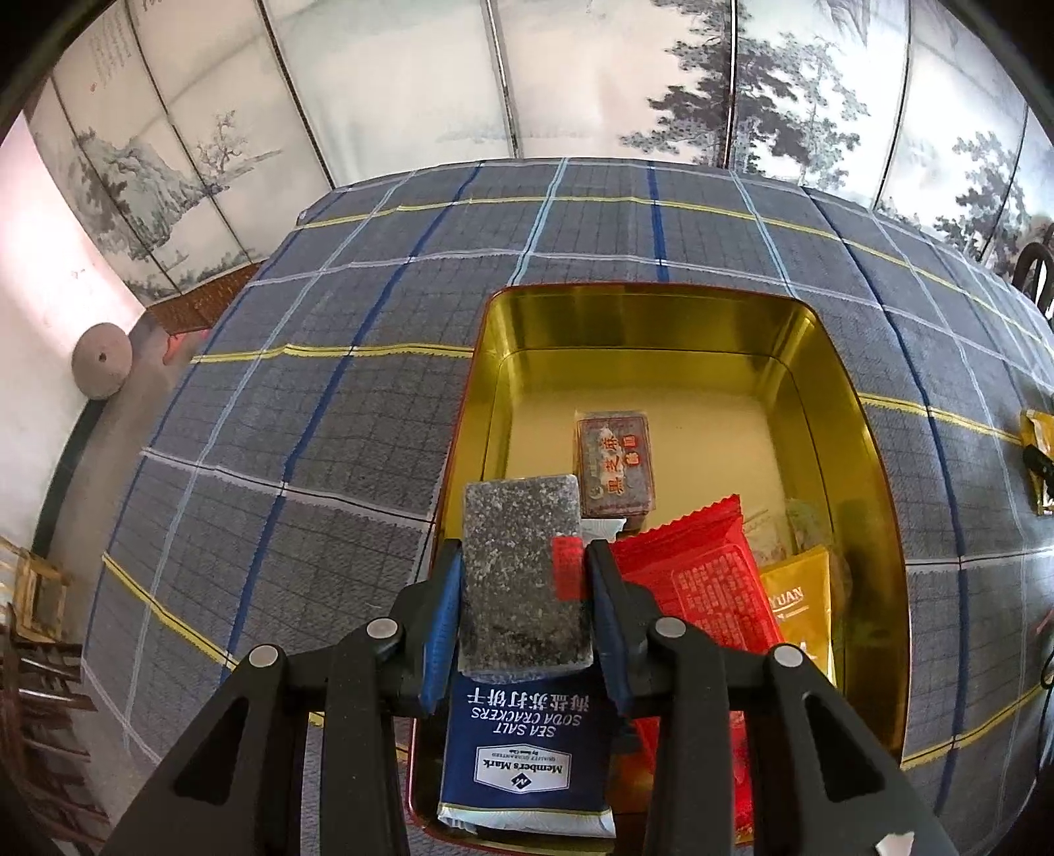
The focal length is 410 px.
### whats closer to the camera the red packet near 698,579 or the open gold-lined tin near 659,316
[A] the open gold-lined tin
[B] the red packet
[B]

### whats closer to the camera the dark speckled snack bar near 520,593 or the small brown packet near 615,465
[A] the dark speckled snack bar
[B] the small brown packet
[A]

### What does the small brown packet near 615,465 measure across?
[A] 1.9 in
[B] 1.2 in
[B]

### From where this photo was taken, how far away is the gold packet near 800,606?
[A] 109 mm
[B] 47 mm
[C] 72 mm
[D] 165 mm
[A]

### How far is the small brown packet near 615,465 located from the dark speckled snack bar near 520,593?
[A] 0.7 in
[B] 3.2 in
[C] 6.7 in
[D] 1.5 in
[B]

